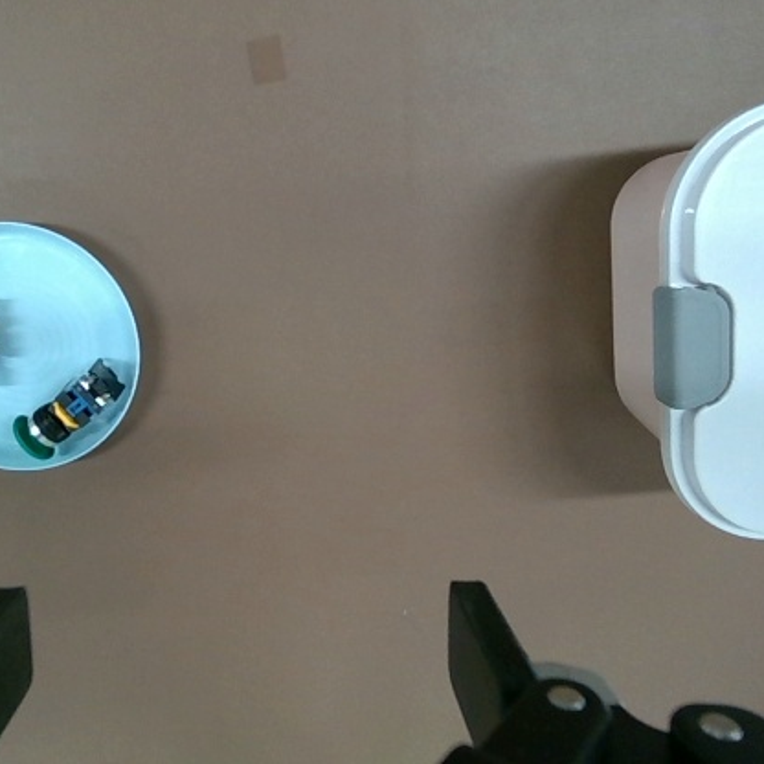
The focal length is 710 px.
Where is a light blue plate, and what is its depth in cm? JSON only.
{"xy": [65, 313], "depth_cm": 52.3}
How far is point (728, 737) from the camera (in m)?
0.092
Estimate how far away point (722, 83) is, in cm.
48.5
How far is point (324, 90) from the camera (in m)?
0.491
